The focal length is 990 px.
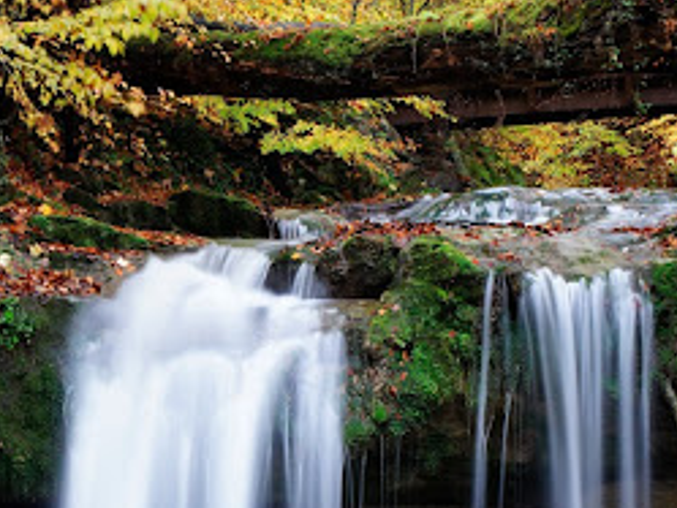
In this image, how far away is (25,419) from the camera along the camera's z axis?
731cm

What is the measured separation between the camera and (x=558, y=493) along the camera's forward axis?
7710 millimetres

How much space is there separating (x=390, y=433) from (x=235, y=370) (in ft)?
4.37

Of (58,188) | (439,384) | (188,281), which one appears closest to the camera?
(439,384)

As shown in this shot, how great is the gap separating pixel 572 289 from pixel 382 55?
13.1ft

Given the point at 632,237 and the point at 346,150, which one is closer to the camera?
the point at 632,237

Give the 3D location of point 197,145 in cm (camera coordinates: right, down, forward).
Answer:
(-212, -161, 1460)

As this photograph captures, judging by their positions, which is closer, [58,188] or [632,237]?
[632,237]

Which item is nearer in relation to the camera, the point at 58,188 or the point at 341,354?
the point at 341,354

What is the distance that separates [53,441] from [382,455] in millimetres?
2521

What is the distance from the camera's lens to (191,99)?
12670 mm

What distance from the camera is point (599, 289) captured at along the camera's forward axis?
8.04 meters

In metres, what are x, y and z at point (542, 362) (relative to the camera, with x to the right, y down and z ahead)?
(1.52, 0.84, 7.82)

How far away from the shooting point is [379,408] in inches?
292

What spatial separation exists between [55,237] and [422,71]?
4242mm

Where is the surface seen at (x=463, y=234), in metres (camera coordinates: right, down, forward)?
(1.11, -0.16, 9.35)

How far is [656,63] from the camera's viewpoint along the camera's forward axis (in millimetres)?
10201

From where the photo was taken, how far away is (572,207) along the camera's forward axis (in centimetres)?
1234

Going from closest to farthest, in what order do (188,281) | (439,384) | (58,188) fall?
(439,384)
(188,281)
(58,188)

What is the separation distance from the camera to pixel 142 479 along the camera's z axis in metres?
7.54

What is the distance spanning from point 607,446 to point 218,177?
8281 mm

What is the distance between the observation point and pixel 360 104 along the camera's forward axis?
14.5 m

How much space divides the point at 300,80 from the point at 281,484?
17.2 ft
